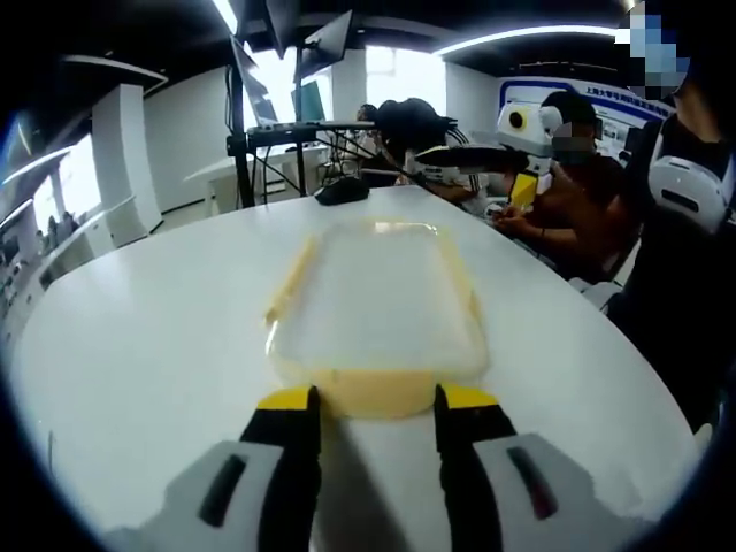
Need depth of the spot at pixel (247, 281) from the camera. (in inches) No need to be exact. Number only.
8
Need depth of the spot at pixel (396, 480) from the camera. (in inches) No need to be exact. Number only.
3
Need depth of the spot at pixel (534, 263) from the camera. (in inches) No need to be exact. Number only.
9
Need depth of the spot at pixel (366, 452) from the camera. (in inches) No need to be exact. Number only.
4
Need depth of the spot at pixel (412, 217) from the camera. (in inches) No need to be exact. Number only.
13
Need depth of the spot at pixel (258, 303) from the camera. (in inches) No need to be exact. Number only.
7
